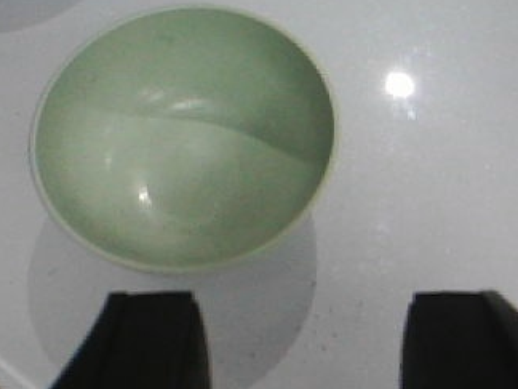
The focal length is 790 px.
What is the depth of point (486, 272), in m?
0.372
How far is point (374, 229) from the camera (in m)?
0.382
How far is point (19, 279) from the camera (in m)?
0.373
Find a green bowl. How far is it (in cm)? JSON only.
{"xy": [183, 135], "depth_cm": 39.2}
